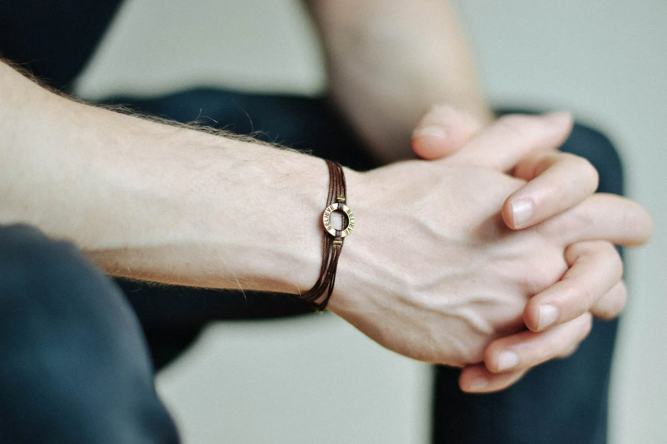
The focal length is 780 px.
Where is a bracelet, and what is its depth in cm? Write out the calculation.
Pixel: (330, 239)
Opposite edges: (319, 311), (342, 167)
Span in the image = sqrt((342 - 319)^2 + (311 - 167)^2) = 146 px
Actual span ≈ 6.0 cm
Distance = focal length * actual span / span in the image = 780 * 6.0 / 146 = 32.1 cm
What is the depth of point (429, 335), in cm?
34.6
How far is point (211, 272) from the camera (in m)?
0.314
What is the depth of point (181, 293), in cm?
40.1
